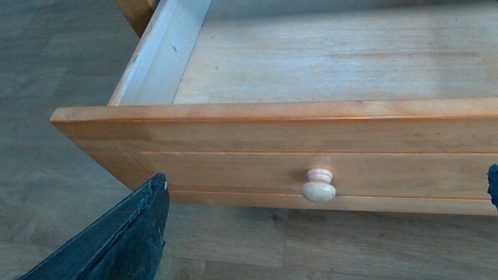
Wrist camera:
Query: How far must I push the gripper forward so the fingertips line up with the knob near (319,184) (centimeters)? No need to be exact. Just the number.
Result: 14
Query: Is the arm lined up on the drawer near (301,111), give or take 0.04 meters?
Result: no
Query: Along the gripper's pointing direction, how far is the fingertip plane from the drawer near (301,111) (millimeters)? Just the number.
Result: 131
